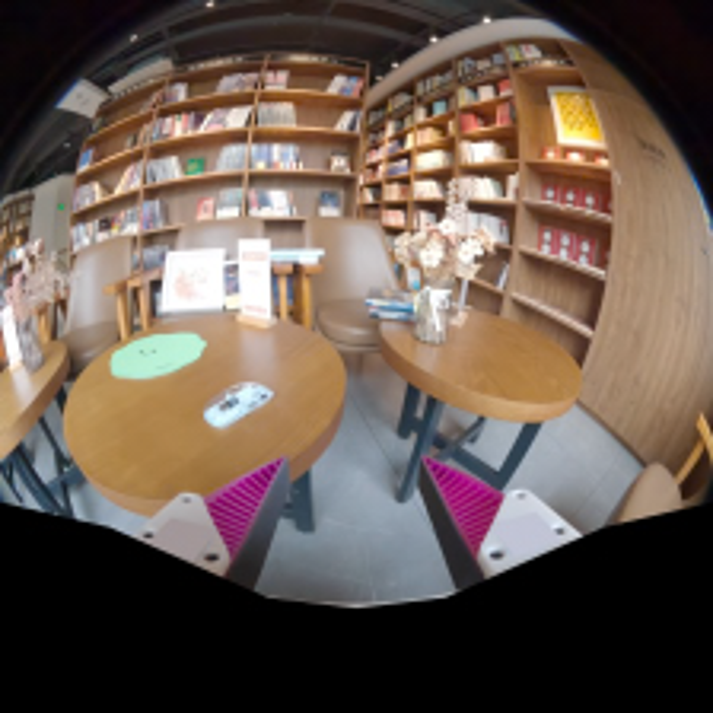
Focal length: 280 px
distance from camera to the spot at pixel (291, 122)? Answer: 1.517 metres
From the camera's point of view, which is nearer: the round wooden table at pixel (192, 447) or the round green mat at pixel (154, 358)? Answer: the round wooden table
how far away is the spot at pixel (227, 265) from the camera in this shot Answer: 1.102 metres
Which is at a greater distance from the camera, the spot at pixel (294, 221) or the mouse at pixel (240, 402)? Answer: the spot at pixel (294, 221)
